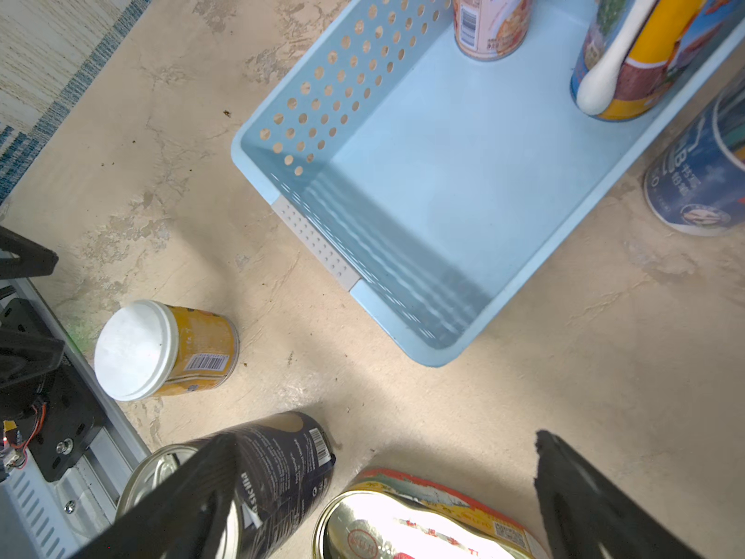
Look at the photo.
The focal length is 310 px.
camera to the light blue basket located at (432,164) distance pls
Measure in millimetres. Approx. 279mm
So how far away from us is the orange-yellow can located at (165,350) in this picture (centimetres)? Approx. 22.0cm
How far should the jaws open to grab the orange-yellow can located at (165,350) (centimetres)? Approx. 6.6cm
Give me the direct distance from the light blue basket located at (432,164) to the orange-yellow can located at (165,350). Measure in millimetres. Approx. 249mm
